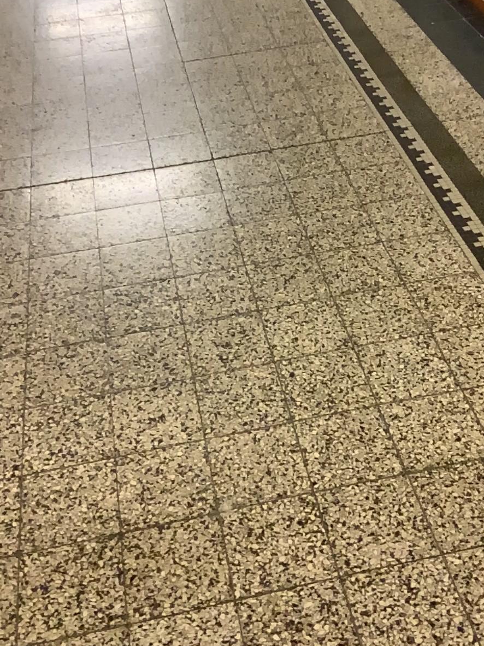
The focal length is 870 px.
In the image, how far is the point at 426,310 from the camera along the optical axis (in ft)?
7.38

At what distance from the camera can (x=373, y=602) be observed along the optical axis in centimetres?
165

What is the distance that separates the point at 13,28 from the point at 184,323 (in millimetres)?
2269

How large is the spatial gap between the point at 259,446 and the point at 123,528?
343 millimetres

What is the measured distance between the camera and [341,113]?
309 centimetres

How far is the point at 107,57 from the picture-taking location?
141 inches

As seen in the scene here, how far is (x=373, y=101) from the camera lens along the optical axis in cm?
314

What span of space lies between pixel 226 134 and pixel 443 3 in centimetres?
144

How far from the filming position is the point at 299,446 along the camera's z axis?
6.41ft

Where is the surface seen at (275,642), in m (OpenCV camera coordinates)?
(0.06, 0.57, 1.61)

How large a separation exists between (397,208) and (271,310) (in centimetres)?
59

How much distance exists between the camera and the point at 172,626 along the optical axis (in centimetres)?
165

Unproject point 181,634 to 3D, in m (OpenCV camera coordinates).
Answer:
(-0.11, 0.56, 1.64)

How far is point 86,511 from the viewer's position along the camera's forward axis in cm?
186

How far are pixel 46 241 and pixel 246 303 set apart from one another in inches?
27.1

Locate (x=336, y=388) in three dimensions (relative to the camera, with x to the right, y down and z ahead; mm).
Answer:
(224, 155, 2073)

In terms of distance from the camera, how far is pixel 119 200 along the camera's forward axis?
276 cm

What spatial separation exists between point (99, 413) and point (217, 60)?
6.29 feet
